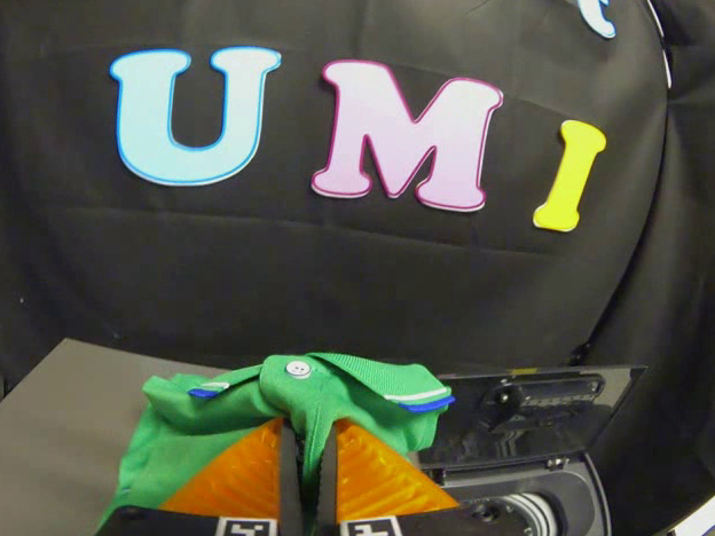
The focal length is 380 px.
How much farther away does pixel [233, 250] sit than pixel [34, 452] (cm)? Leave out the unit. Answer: 54.5
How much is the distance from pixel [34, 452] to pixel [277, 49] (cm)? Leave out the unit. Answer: 74.9
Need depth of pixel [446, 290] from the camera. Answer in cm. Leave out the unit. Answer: 83.7
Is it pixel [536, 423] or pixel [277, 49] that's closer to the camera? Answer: pixel [536, 423]
